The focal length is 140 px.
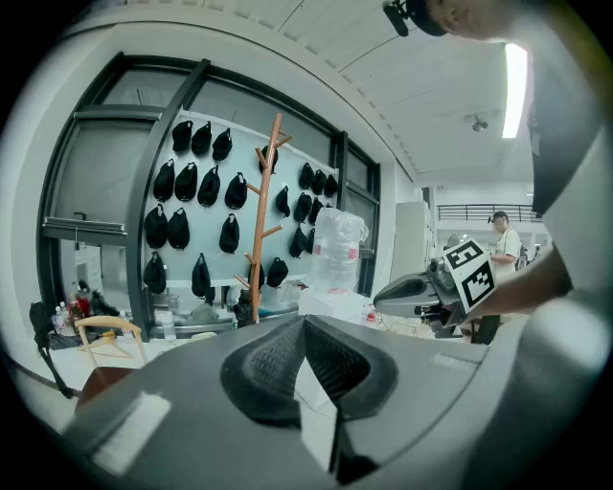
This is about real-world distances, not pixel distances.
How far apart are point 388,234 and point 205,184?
2254 mm

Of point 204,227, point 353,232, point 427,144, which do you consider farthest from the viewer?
point 427,144

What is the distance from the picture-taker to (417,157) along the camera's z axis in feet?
7.07

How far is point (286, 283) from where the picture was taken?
1.36 meters

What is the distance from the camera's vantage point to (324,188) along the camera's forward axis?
1.48m

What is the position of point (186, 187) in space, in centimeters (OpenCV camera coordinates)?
(-75.7, -35.7, 71.2)

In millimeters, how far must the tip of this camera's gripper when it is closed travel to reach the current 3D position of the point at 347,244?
669

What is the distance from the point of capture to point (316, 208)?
1.41 meters

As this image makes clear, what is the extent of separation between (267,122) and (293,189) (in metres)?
0.70

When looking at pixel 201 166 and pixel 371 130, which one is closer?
pixel 201 166

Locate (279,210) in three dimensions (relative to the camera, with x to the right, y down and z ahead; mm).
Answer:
(-235, -283, 1166)

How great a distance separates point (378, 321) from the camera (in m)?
1.23

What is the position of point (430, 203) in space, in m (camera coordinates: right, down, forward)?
(5.040, -1.675, 4.761)

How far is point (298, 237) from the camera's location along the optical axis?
1.25 metres

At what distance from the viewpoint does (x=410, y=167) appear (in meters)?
2.43

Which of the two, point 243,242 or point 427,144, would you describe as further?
point 427,144

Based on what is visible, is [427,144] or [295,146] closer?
[295,146]

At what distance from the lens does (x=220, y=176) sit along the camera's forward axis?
0.89 metres

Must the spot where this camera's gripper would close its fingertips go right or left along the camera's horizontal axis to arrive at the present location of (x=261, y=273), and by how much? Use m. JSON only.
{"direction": "left", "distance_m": 0.361}

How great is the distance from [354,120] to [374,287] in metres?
2.30

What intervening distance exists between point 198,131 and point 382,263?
252.4cm

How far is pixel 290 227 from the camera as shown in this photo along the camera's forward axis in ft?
4.22

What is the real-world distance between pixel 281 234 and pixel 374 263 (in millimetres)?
1575

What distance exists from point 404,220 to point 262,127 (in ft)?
6.88

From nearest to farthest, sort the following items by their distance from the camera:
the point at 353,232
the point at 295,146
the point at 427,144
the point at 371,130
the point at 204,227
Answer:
1. the point at 353,232
2. the point at 204,227
3. the point at 295,146
4. the point at 371,130
5. the point at 427,144

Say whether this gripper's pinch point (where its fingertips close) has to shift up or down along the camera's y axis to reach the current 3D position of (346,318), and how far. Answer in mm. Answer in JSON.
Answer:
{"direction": "down", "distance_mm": 346}

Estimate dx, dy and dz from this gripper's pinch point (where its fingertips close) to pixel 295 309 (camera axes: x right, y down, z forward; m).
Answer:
(-0.136, 0.642, 1.337)
